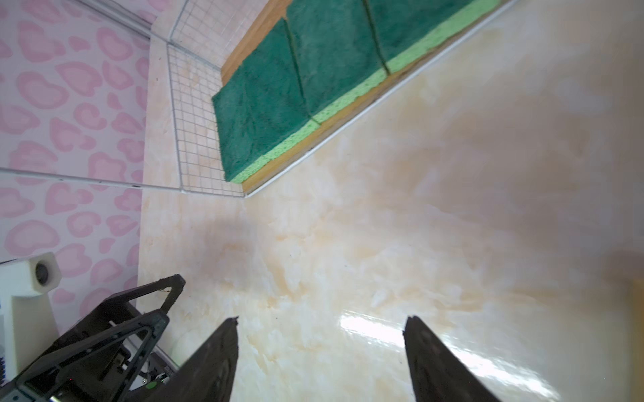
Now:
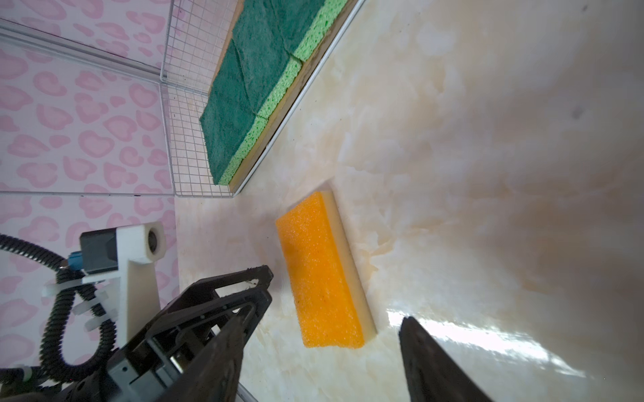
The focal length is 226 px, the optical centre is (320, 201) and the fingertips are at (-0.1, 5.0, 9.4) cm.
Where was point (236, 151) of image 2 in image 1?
[269, 151]
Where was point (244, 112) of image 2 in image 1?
[293, 110]
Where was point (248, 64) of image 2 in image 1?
[309, 55]
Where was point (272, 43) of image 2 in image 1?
[355, 40]
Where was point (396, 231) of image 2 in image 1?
[490, 291]
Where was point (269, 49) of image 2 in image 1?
[349, 47]
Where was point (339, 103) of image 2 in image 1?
[426, 130]
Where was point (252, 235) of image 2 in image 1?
[265, 246]
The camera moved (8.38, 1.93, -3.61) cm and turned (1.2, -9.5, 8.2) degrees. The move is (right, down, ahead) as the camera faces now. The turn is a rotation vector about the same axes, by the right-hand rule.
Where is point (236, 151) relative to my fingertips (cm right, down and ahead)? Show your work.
In image 1: (269, 151)
Lens distortion: small
Without the rotation = (269, 151) rotated by (-1.2, 9.5, -8.2) degrees = (301, 162)
Parallax in x = 301 - 236 = 65 px
Pixels from centre = 301 - 320 = -19 px
Depth = (focal length · move right - pixels from centre · move ahead) / parallax = (226 · 8.38 - (-19) · (-3.61)) / 65 = (1893.88 - 68.59) / 65 = 1825.29 / 65 = 28.1 cm
Right of the camera ≈ -10.4 cm
Down from the camera ≈ -5.9 cm
From the fingertips = (right, down, depth) - fingertips = (-10.4, -5.9, 28.1) - (-0.1, 5.0, 9.4) = (-10.3, -10.9, 18.7) cm
Between the fingers? no
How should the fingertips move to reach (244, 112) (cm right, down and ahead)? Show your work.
In image 1: (293, 110)
Lens distortion: small
Without the rotation = (293, 110) rotated by (-1.2, 9.5, -8.2) degrees = (318, 118)
Parallax in x = 318 - 244 = 74 px
Pixels from centre = 318 - 320 = -2 px
Depth = (focal length · move right - pixels from centre · move ahead) / parallax = (226 · 8.38 - (-2) · (-3.61)) / 74 = (1893.88 - 7.22) / 74 = 1886.66 / 74 = 25.5 cm
Right of the camera ≈ -8.6 cm
Down from the camera ≈ -9.5 cm
From the fingertips = (right, down, depth) - fingertips = (-8.6, -9.5, 25.5) - (-0.1, 5.0, 9.4) = (-8.5, -14.5, 16.1) cm
Between the fingers? no
